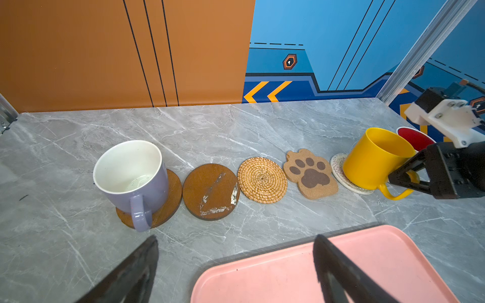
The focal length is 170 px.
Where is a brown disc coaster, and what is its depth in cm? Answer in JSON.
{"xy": [211, 187], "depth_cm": 32.6}
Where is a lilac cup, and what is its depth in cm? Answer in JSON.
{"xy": [130, 177], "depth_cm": 29.7}
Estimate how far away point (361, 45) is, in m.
0.530
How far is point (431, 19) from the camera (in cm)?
52.0
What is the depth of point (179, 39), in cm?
40.8
